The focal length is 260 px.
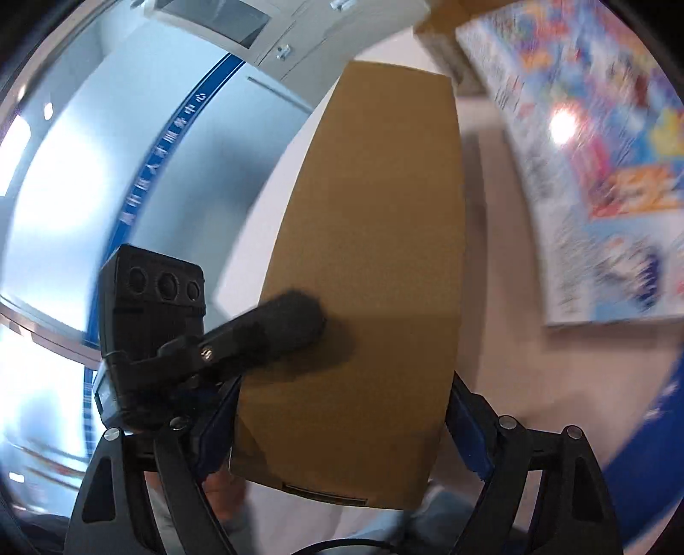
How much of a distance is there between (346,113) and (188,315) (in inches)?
6.32

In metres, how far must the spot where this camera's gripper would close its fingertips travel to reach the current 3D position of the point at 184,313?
0.107

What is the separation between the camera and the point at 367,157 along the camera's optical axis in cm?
12.2

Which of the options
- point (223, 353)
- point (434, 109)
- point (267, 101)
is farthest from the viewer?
point (267, 101)

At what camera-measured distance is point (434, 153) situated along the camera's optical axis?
0.386 ft

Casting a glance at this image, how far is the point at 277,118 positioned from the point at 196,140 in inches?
18.79

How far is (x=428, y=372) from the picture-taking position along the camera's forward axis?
0.313ft

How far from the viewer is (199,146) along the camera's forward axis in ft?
3.519

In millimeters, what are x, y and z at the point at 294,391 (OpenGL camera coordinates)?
(-19, -39, -99)

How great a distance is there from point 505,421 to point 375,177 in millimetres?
119

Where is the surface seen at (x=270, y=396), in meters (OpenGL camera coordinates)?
(-0.029, -0.042, -0.100)

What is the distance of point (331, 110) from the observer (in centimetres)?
13.3

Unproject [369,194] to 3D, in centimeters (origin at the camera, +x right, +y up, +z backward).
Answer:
(1.2, 4.6, -11.6)

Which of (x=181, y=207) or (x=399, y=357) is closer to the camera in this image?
(x=399, y=357)

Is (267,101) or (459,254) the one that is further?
(267,101)

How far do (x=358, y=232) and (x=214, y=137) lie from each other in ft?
4.729

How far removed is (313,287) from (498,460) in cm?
9.5

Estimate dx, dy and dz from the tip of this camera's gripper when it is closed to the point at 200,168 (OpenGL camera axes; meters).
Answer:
(-0.750, 0.703, -1.006)

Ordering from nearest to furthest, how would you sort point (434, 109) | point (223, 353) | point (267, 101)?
point (223, 353), point (434, 109), point (267, 101)

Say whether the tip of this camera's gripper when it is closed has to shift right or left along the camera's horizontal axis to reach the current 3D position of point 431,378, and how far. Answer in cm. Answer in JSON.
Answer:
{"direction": "right", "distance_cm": 3.3}

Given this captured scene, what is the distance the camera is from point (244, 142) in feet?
3.953

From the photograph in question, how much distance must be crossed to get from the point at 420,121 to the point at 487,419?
15.5 centimetres

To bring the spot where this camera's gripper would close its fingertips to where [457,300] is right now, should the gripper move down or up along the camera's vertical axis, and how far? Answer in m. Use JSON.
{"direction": "up", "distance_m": 0.034}

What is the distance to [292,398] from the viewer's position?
99mm

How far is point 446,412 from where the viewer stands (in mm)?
92

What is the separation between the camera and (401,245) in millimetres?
108

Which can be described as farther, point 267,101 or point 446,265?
point 267,101
